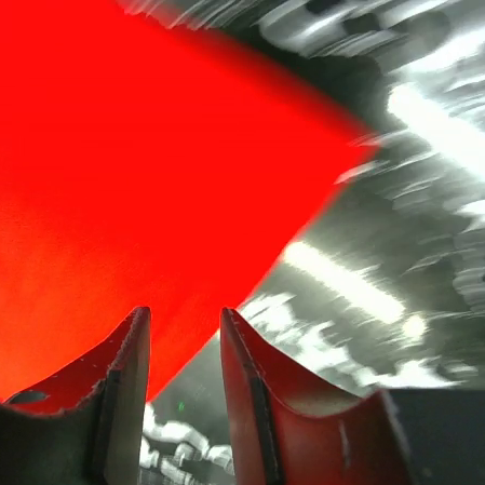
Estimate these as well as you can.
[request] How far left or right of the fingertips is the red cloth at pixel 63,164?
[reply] Measured left/right from the fingertips, the red cloth at pixel 63,164 sits 0.07 meters to the left.
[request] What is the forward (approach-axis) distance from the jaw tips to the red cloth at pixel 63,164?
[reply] In the gripper's forward direction, the gap from the tips to the red cloth at pixel 63,164 measures 0.11 meters.
